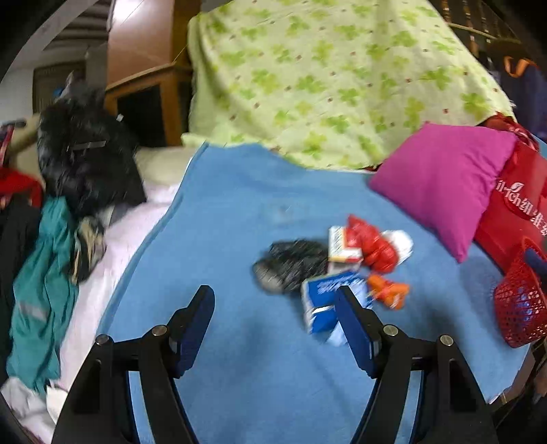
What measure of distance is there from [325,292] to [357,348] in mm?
185

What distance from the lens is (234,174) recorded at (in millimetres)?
564

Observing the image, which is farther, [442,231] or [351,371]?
[442,231]

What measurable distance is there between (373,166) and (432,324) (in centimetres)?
77.3

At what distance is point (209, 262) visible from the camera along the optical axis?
13.58 inches

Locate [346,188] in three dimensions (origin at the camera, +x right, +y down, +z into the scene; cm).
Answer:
(21.0, -13.2, 56.6)

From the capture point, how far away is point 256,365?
21.2 centimetres

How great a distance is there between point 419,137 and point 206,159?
0.652m

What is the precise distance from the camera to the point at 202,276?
32.1cm

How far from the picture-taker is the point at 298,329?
25.2 cm

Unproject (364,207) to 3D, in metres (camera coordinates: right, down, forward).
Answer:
(0.227, -0.069, 0.487)

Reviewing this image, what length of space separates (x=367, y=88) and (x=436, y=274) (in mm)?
877

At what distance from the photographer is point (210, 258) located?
0.353 meters

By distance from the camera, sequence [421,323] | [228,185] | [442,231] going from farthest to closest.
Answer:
[228,185] → [442,231] → [421,323]

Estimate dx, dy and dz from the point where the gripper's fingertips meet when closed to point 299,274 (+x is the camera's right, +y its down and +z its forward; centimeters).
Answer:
(3.7, 2.0, 15.7)

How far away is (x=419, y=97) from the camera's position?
52.7cm

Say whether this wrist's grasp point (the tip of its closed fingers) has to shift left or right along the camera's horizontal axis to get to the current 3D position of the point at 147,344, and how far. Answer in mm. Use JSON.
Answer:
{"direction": "left", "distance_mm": 50}

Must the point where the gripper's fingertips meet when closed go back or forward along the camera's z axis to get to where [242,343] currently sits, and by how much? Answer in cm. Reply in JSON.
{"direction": "forward", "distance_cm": 10.5}

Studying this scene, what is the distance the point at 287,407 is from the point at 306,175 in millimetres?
603

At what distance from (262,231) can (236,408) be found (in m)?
0.317

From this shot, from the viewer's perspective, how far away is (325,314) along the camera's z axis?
23.3 cm

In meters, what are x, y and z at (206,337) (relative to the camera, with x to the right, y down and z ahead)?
(-0.086, 0.133, 0.239)

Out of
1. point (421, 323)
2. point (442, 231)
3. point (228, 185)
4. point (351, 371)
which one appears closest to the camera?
point (351, 371)

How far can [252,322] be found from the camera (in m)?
0.259

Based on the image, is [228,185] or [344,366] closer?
[344,366]

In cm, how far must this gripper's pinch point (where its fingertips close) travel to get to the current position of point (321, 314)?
13.2

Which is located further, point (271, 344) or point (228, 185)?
point (228, 185)
